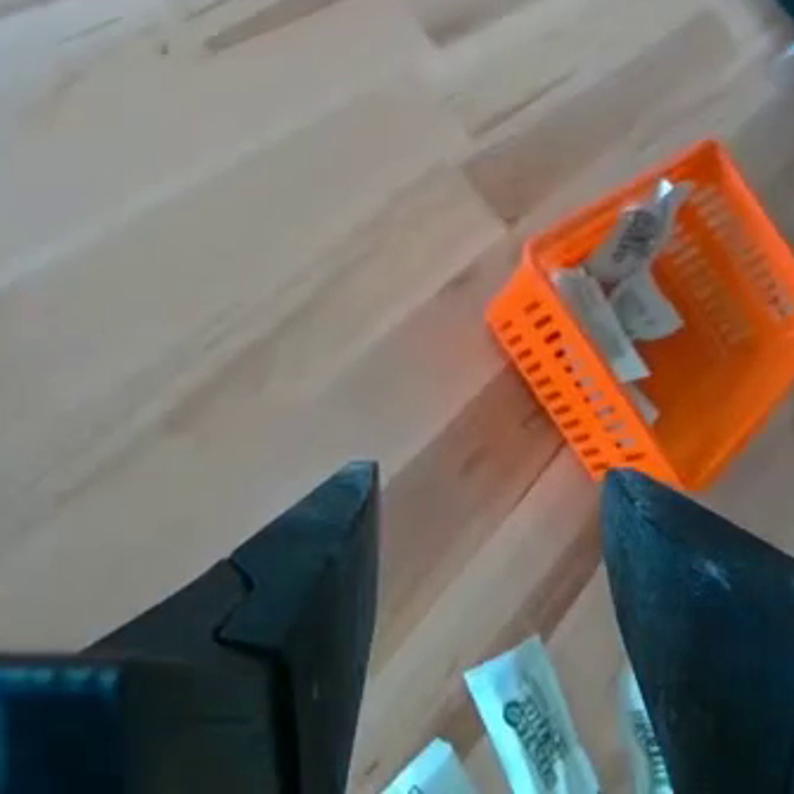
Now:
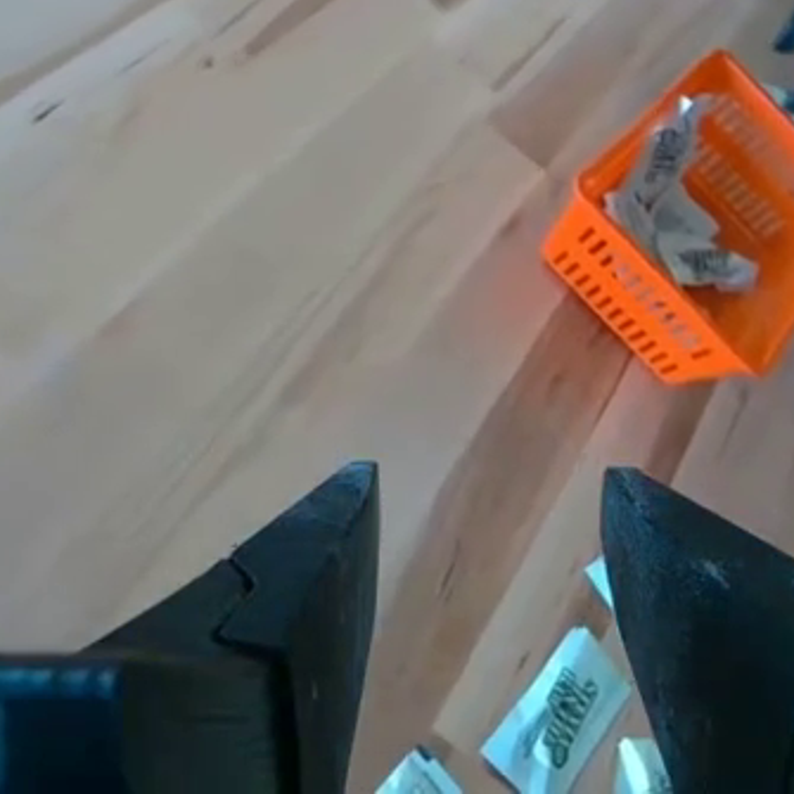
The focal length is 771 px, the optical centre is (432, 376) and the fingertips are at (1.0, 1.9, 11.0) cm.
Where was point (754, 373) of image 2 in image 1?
[687, 486]
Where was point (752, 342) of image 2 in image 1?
[691, 453]
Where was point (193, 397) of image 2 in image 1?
[61, 402]
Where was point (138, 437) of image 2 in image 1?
out of view
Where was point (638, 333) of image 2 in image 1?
[573, 421]
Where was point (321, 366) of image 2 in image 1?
[217, 392]
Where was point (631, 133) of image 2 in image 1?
[601, 207]
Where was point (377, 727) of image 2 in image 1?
out of view
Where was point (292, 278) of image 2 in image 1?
[206, 293]
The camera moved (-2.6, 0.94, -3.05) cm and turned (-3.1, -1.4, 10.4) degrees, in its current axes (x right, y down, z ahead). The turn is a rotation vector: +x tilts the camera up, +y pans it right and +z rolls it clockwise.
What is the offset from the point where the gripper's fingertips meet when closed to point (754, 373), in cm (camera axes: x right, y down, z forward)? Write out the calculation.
Same point in image 1: (687, 486)
Lens distortion: small
With the camera's turn undone = (687, 486) rotated by (3.1, 1.4, -10.4) degrees = (719, 395)
Shift in x = 719 - 754 = -35 px
Pixels from centre = 719 - 432 = 287 px
Depth = (focal length × move right - pixels from centre × move ahead) / shift = (771 × (-2.6) - 287 × (-3.05)) / (-35) = (-2004.6 - (-875.35)) / (-35) = -1129.25 / (-35) = 32.3 cm
Right of the camera = (x - centre x) × depth / focal length = (754 - 432) × 32.3 / 771 = 13.5 cm
Down from the camera = (y - centre y) × depth / focal length = (373 - 376) × 32.3 / 771 = -0.1 cm
From the fingertips = (right, down, depth) - fingertips = (13.5, -0.1, 32.3) - (1.0, 1.9, 11.0) = (12.5, -2.0, 21.3) cm
Between the fingers? no
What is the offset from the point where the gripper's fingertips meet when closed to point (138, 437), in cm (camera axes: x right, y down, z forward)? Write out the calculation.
Same point in image 1: out of view, so can't triangulate
Estimated depth ≈ 26.6 cm
Right of the camera = (x - centre x) × depth / focal length = (138 - 432) × 26.6 / 771 = -10.1 cm
Down from the camera = (y - centre y) × depth / focal length = (437 - 376) × 26.6 / 771 = 2.1 cm
From the fingertips = (right, down, depth) - fingertips = (-10.1, 2.1, 26.6) - (1.0, 1.9, 11.0) = (-11.1, 0.2, 15.6) cm
Between the fingers? no
